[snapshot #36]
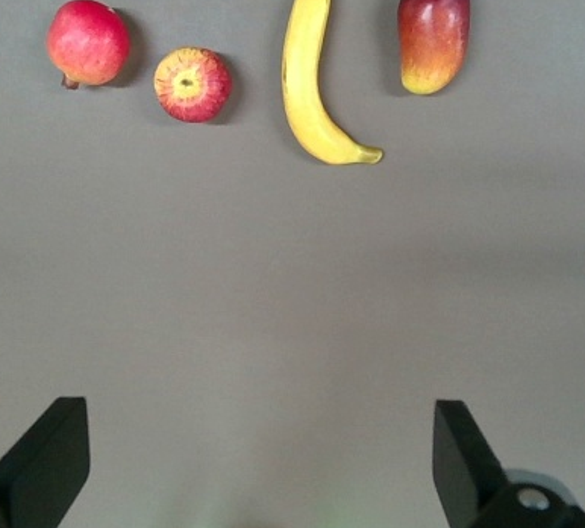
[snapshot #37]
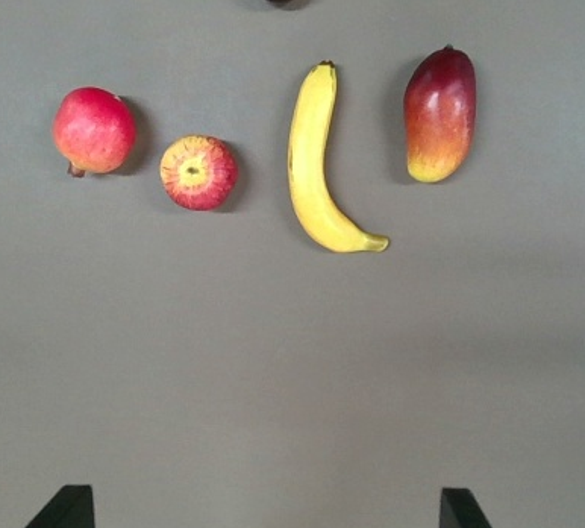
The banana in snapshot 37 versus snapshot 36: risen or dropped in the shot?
Dropped

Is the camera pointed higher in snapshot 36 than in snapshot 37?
No

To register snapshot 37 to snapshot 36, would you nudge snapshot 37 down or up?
Up

